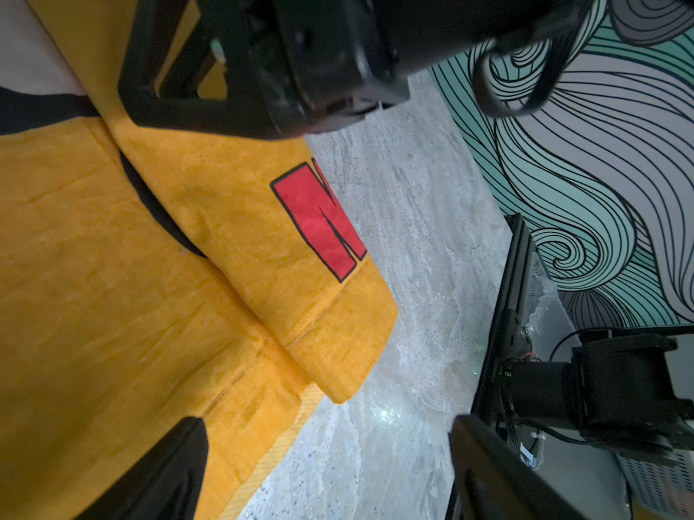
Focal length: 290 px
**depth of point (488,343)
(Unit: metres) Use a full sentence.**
The distance between the lens and point (488,343) is 0.37 m.

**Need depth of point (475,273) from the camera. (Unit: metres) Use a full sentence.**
Measured from the camera, point (475,273) is 0.38 m away.

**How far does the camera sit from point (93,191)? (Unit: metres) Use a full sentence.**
Point (93,191) is at a depth of 0.13 m.

